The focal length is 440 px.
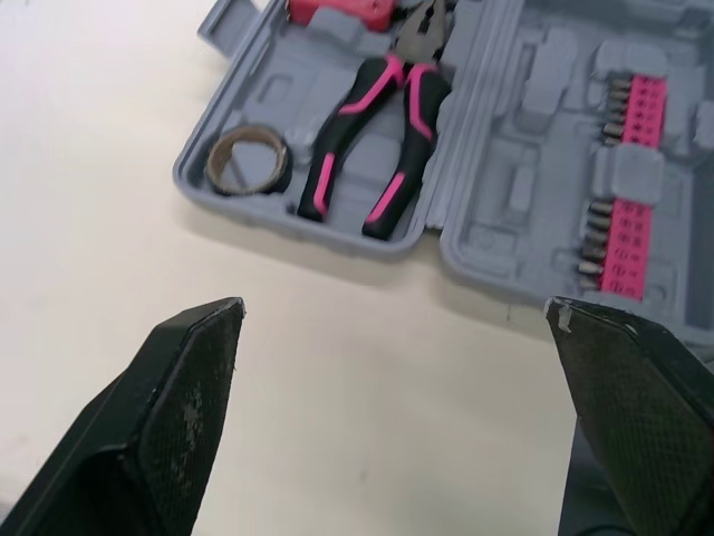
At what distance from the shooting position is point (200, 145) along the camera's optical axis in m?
0.208

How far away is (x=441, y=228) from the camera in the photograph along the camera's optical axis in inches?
7.42

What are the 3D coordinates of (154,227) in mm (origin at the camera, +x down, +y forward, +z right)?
(-22, 214, -101)

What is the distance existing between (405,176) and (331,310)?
0.224 feet

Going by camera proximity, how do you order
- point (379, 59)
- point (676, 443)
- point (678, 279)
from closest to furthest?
point (676, 443) < point (678, 279) < point (379, 59)

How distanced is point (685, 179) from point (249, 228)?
0.692ft

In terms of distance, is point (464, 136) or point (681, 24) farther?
point (681, 24)

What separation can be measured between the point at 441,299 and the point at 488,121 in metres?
0.088

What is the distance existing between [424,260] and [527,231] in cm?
4.9

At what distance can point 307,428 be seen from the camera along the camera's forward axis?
0.583ft

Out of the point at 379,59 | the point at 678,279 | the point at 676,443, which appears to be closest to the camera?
the point at 676,443

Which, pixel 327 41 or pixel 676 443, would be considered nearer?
pixel 676 443

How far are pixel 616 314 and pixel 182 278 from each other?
178 millimetres

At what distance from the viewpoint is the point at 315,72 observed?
238 mm

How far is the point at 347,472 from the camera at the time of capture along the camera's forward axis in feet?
0.564

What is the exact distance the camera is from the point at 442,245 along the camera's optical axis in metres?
0.183

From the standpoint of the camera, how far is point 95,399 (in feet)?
0.201

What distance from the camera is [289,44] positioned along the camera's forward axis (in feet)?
0.812

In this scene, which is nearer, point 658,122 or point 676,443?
point 676,443

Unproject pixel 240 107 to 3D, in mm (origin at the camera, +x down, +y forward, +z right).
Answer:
(-85, 227, -62)

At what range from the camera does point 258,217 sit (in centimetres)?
19.2

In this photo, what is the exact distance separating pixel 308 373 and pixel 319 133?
0.370ft

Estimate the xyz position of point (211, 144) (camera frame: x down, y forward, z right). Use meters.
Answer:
(-0.062, 0.214, -0.073)
